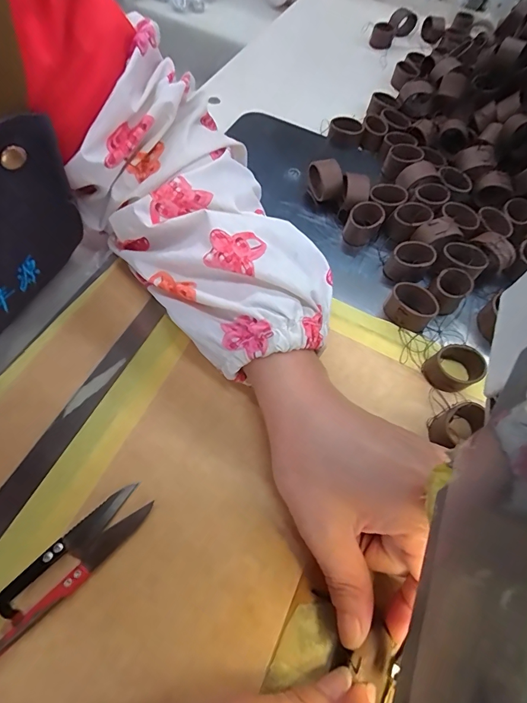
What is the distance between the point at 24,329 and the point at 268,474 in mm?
176

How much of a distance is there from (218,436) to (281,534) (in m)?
0.061

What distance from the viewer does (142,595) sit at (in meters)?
0.173

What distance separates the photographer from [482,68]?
370 mm

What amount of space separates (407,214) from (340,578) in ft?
0.825

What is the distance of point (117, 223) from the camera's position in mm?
210

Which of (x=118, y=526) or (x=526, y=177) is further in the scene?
(x=526, y=177)

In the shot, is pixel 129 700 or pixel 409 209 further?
pixel 409 209

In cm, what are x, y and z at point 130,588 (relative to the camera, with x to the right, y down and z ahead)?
(-6.1, 10.9, 17.4)

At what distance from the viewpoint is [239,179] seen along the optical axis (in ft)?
0.725

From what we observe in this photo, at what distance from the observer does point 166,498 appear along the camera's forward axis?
196mm

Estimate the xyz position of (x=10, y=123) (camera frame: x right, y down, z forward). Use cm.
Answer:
(-10.9, -9.9, 16.6)

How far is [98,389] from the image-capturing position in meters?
0.218

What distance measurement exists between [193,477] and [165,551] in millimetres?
37

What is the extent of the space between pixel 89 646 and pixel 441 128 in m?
0.445

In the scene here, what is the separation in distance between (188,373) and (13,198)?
0.124 m

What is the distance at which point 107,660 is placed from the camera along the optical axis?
16.1cm

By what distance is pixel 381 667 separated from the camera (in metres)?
0.163

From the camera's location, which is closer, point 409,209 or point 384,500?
point 384,500

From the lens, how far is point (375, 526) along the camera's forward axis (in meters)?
0.158

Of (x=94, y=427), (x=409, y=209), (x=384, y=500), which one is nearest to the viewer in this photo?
(x=384, y=500)

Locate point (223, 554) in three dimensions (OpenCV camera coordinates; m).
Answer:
(-0.020, 0.100, 0.188)

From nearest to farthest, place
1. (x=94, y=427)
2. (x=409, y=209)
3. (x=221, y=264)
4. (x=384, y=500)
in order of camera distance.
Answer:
(x=384, y=500)
(x=221, y=264)
(x=94, y=427)
(x=409, y=209)
